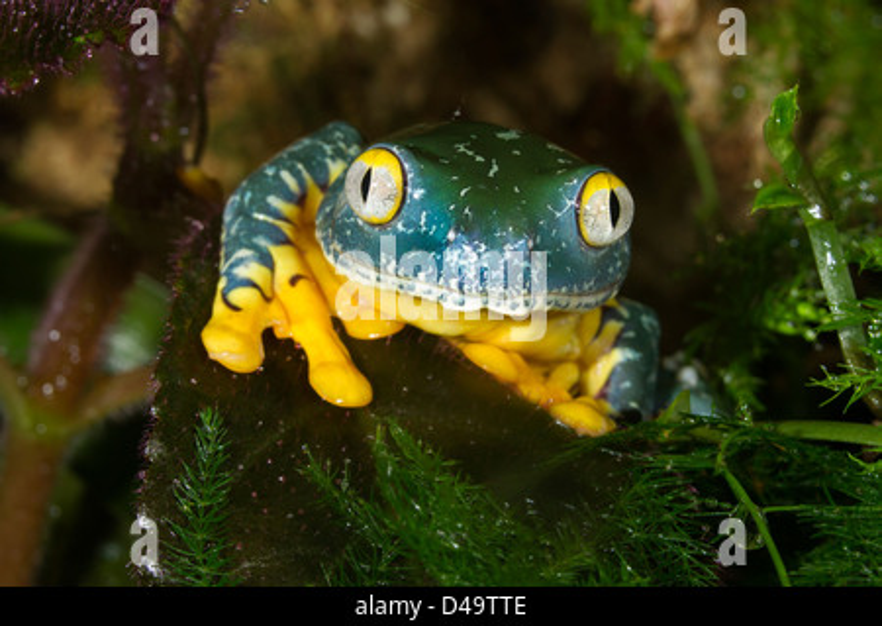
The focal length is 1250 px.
Along the camera's viewing axis, the frog located at (x=441, y=265) is 8.5 centimeters out.
As for the surface at (x=485, y=505) and the surface at (x=40, y=430), the farther away is the surface at (x=40, y=430).
The estimated depth of the leaf located at (x=340, y=436) from the camera is 8.4 centimeters.
